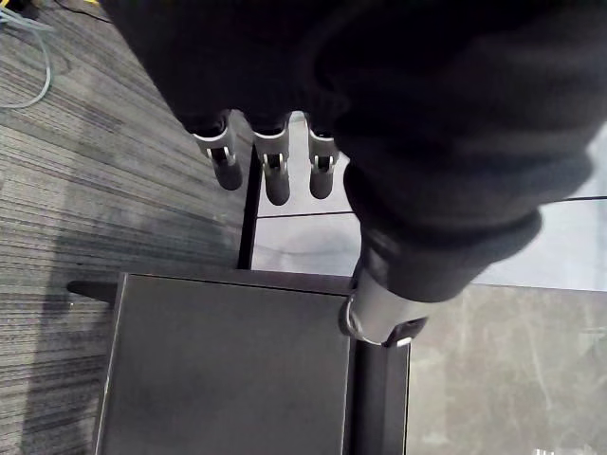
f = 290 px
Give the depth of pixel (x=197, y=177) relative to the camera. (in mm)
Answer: Roughly 718 mm from the viewpoint.
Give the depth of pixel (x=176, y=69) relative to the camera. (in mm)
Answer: Roughly 61 mm from the viewpoint.
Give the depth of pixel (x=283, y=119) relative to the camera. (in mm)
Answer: Roughly 112 mm from the viewpoint.
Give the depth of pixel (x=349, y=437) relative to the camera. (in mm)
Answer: Roughly 195 mm from the viewpoint.
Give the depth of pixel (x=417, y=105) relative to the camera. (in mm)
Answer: Roughly 45 mm from the viewpoint.
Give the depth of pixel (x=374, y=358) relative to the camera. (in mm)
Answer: Roughly 193 mm from the viewpoint.
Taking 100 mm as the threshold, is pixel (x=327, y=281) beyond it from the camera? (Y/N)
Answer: Y.
